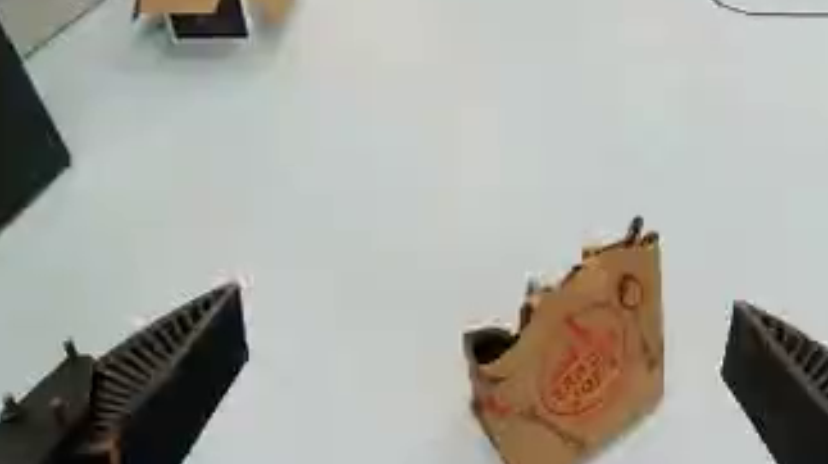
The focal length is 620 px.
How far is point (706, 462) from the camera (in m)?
0.972
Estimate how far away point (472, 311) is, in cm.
118.4
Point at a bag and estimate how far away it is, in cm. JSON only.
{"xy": [557, 388], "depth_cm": 88.7}
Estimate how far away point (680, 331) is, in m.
1.159
